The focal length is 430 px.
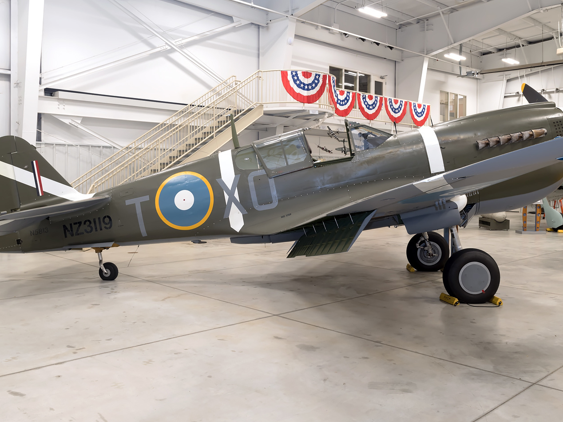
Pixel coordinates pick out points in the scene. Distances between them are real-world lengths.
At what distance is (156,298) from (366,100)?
14085 millimetres

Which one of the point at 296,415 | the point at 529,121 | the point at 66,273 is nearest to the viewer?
the point at 296,415

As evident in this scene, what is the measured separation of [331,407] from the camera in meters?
2.71

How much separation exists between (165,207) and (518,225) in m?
14.8

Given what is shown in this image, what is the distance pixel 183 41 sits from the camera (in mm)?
15698

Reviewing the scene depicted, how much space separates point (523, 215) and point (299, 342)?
42.2ft

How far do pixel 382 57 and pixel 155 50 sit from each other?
1299cm

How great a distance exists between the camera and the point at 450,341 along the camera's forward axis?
12.8 ft

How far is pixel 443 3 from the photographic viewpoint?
2004cm

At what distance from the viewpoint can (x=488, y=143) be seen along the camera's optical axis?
17.5 ft

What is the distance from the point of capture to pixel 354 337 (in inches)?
161

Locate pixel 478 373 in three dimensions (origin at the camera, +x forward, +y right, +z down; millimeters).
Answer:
(3193, 1489, 1228)

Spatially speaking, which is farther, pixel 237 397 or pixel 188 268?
pixel 188 268

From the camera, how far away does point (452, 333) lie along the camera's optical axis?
413cm

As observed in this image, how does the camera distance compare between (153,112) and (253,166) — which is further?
(153,112)

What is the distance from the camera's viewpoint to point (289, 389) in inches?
118

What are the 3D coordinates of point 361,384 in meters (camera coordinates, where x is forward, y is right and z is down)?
(3.04, 0.57, 1.23)

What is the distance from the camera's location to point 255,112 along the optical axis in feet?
48.5

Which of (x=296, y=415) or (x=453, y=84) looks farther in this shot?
(x=453, y=84)

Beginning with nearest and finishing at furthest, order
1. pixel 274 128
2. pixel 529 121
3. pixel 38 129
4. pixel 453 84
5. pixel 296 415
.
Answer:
pixel 296 415
pixel 529 121
pixel 38 129
pixel 274 128
pixel 453 84

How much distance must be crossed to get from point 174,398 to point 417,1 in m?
21.4

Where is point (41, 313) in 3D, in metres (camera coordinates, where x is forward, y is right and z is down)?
(5.05, -2.76, 1.18)

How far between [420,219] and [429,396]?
2.70m
